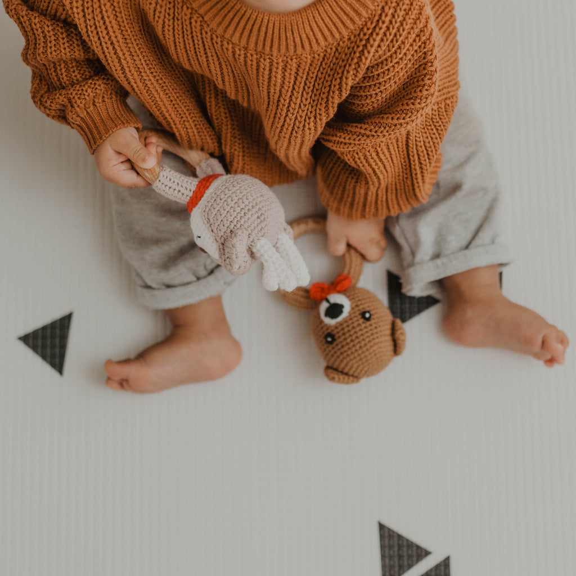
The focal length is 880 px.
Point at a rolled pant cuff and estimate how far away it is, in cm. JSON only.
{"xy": [450, 266], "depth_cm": 79.3}
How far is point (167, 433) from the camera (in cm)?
82.1
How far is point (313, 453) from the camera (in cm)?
81.6
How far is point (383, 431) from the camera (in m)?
0.817
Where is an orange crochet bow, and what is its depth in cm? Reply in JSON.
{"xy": [329, 288], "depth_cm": 81.9}
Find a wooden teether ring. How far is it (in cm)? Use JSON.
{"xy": [345, 268], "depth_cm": 82.8}
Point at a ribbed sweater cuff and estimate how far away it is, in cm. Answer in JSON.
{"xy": [102, 120], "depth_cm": 69.4}
